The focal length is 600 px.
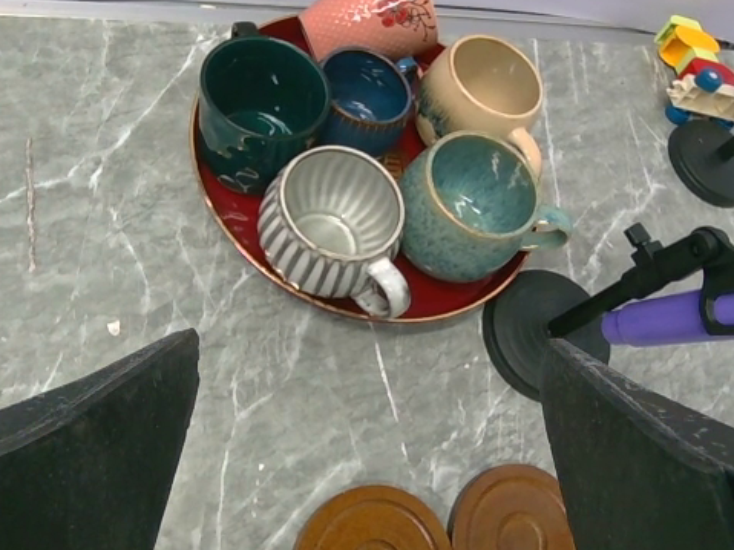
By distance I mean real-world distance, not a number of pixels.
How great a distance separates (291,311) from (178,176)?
0.449 feet

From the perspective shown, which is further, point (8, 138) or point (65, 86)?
point (65, 86)

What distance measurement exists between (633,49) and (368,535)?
629 millimetres

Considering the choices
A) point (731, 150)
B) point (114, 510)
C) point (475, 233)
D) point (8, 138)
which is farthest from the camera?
point (731, 150)

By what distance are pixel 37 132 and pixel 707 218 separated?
630 mm

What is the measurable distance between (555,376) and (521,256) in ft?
1.22

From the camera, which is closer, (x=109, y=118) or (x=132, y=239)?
(x=132, y=239)

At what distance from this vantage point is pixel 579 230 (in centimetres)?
56.1

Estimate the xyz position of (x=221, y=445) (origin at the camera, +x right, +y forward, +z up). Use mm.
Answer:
(-95, 395, -111)

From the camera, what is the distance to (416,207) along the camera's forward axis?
43.1 centimetres

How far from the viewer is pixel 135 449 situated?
0.12 metres

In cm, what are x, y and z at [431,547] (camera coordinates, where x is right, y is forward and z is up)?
(4.3, 39.6, -18.2)

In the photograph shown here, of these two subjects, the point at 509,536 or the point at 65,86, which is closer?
the point at 509,536

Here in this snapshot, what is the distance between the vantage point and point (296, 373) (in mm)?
429

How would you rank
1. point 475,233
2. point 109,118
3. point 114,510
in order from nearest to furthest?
point 114,510 → point 475,233 → point 109,118

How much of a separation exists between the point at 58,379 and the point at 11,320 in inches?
1.95

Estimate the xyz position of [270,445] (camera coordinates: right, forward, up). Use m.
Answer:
(-0.064, 0.403, -0.114)

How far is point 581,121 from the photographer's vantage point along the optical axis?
24.61 inches

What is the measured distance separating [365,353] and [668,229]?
358 mm

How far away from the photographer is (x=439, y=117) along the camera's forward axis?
483 mm

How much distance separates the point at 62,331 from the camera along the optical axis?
39.6 cm

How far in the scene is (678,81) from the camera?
0.64 metres

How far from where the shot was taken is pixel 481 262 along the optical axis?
437 mm
